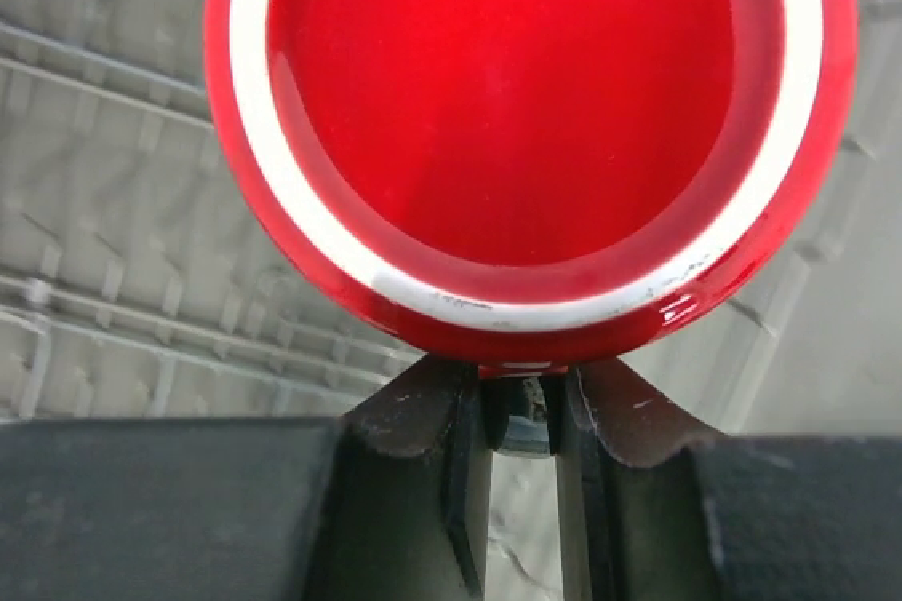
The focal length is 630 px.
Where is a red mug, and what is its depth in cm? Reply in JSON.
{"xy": [531, 88], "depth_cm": 10.0}
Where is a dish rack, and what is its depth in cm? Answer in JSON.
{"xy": [151, 302], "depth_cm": 31.1}
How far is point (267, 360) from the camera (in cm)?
32.5
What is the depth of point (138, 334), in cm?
31.3
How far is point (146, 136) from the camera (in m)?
0.298
